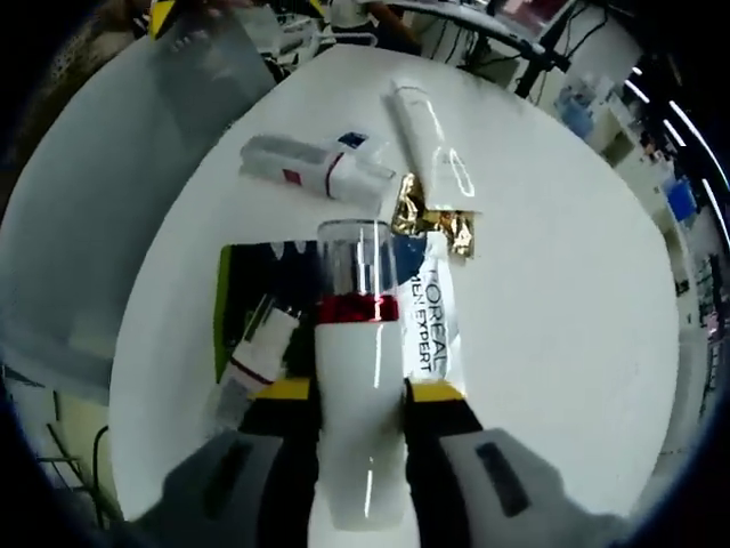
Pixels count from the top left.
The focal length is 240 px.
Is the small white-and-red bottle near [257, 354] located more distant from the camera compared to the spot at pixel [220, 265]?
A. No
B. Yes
A
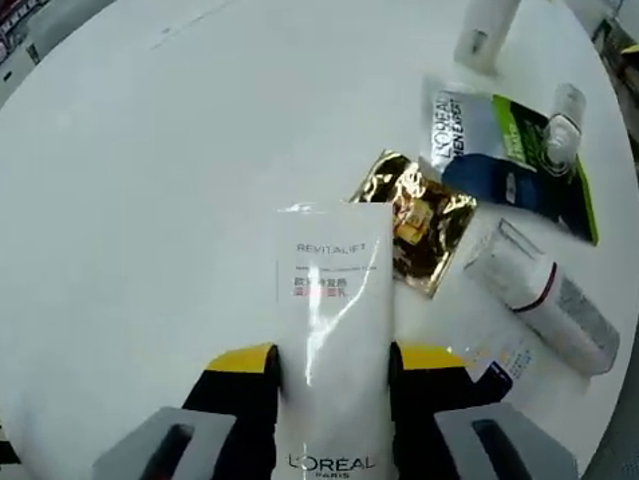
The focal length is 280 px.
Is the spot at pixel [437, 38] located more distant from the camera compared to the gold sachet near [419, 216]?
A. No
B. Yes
B
